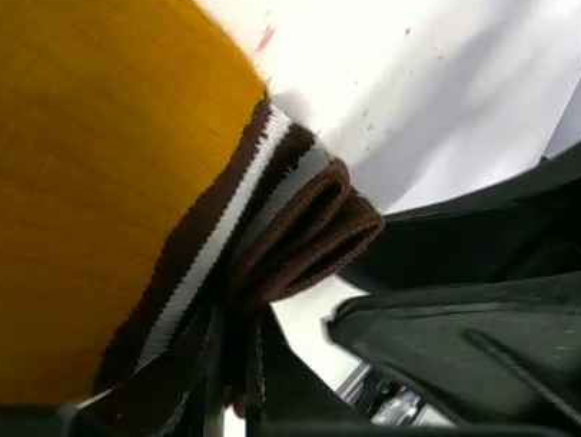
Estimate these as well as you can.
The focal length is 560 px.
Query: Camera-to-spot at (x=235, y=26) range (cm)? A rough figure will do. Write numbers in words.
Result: Eleven centimetres.
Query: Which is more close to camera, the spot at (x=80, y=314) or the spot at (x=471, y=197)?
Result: The spot at (x=80, y=314).
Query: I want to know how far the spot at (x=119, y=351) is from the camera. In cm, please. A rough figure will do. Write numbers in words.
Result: Twelve centimetres.
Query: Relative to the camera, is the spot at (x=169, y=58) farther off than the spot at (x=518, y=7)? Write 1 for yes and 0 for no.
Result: 0
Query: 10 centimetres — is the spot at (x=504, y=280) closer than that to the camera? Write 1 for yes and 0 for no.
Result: 0
